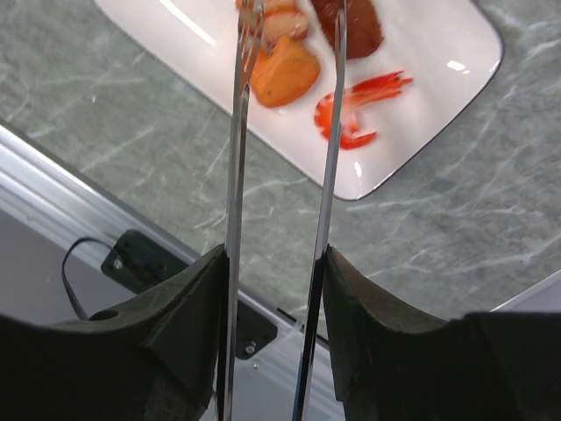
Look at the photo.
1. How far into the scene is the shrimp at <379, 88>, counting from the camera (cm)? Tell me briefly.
Looks like 24.2 centimetres.
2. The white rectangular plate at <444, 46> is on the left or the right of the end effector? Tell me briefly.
It's right for the white rectangular plate at <444, 46>.
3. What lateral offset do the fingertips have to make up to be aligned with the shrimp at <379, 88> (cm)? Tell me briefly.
It's 6.9 centimetres to the right.
